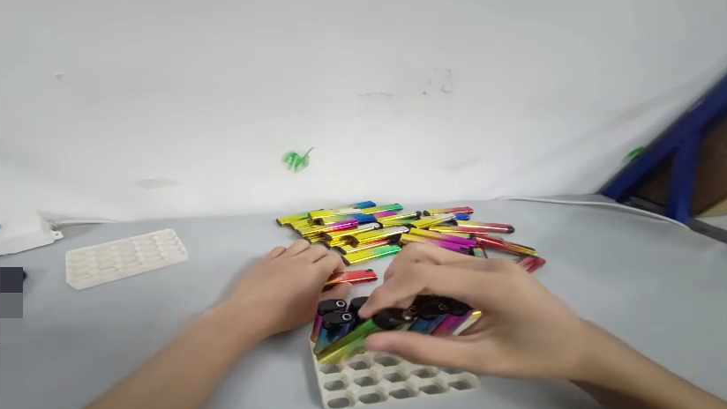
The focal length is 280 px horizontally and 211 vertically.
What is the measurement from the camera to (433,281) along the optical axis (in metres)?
0.137

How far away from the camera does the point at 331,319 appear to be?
0.547ft

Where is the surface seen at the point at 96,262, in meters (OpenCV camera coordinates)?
(-0.291, 0.080, 0.247)

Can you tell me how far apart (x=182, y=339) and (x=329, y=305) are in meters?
0.112

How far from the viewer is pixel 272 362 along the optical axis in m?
0.193

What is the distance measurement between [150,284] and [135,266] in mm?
37

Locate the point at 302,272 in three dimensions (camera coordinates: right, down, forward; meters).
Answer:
(-0.052, 0.076, 0.226)

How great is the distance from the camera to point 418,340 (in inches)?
5.24

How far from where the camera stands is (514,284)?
13.9 centimetres

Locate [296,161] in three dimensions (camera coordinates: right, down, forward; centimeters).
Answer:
(-9.4, -7.7, 39.9)

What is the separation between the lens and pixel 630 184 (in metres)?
0.673

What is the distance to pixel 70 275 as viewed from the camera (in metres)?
0.221

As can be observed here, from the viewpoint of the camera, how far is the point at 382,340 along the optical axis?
13.0 centimetres

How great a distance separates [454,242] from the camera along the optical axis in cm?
38.6
